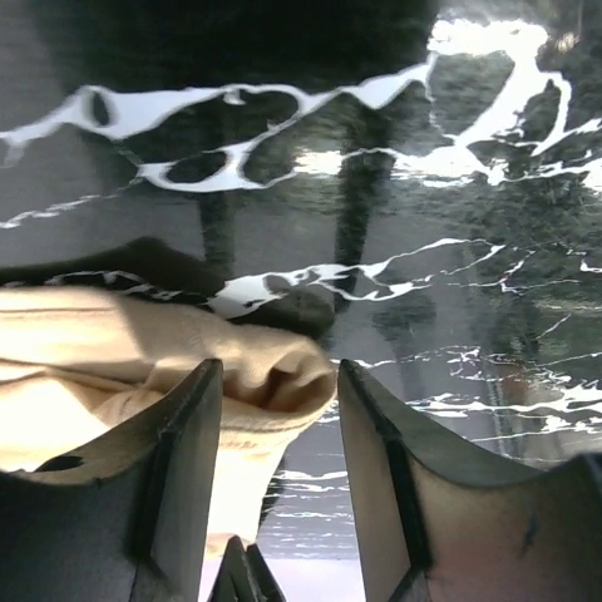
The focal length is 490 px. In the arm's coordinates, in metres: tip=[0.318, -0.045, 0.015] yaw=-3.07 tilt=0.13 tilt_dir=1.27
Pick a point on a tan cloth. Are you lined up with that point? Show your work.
Tan cloth: at (8, 376)
Going straight down, the gripper lands at: (279, 366)
Error right in the picture ~ -0.097 m
Error up in the picture ~ -0.022 m
Picture right, in the arm's axes = (cos(yaw), sin(yaw)) = (cos(-3.07), sin(-3.07)) = (-0.997, -0.072)
Picture up, in the arm's axes = (-sin(yaw), cos(yaw)) = (0.072, -0.997)
Move = error right * picture right + error up * picture up = -0.097 * (-0.997, -0.072) + (-0.022) * (0.072, -0.997) = (0.095, 0.029) m
Target = tip + move = (0.318, -0.045) + (0.095, 0.029) = (0.413, -0.016) m
Length of the move = sqrt(0.095**2 + 0.029**2) = 0.099 m
Lined up (within 0.02 m)? 0.099 >= 0.02, so no
